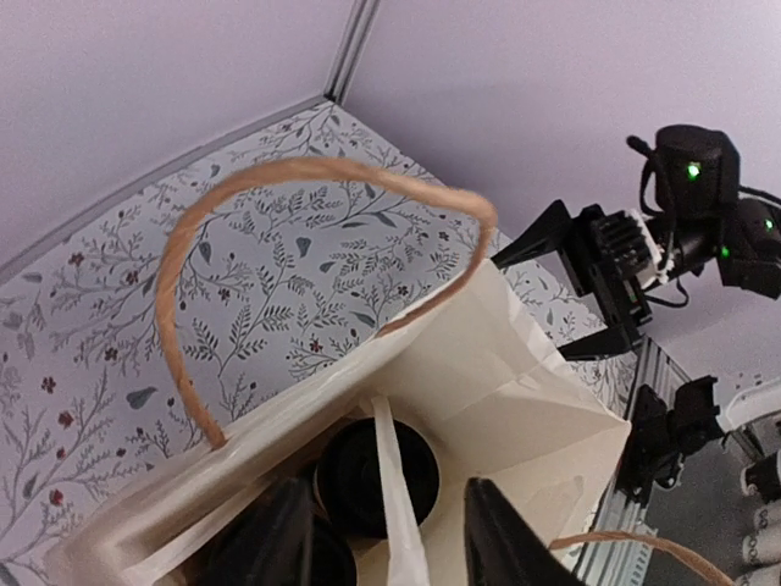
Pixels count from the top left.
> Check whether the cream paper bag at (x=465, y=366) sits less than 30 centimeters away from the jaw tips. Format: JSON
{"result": true}
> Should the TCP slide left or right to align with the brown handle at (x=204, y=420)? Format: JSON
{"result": "left"}
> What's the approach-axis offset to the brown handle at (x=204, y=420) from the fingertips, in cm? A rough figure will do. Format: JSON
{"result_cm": 2}
